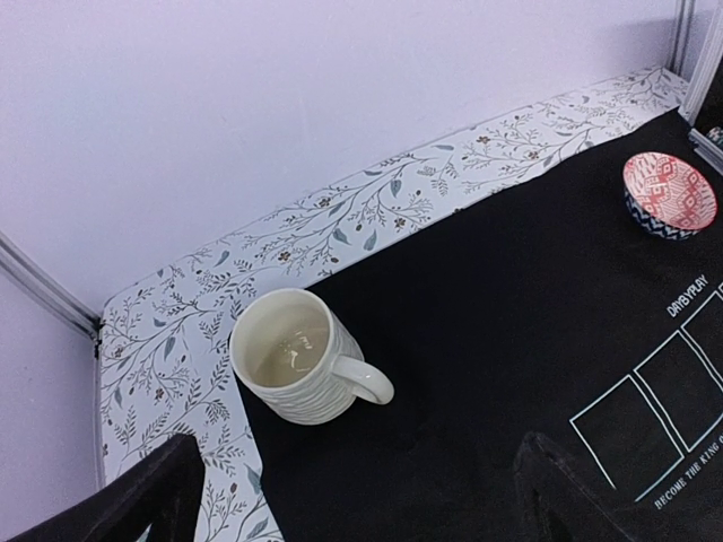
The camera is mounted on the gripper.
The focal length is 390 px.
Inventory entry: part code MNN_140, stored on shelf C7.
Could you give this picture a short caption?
Mug and patterned bowl on a black mat
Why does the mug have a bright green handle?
It doesn't; the handle is white.
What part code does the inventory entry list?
The part code listed is MNN_140.
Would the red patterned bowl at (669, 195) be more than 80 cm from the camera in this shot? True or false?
false
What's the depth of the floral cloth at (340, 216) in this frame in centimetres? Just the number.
47.3
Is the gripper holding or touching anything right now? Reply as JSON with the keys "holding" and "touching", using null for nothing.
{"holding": null, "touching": null}
